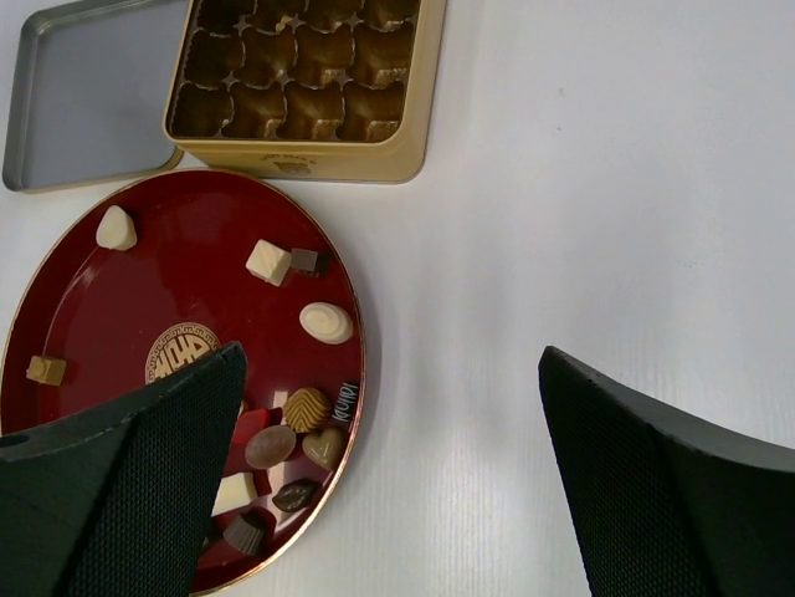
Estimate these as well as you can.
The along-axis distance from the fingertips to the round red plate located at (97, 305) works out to seventeen centimetres.
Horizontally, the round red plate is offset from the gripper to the left.
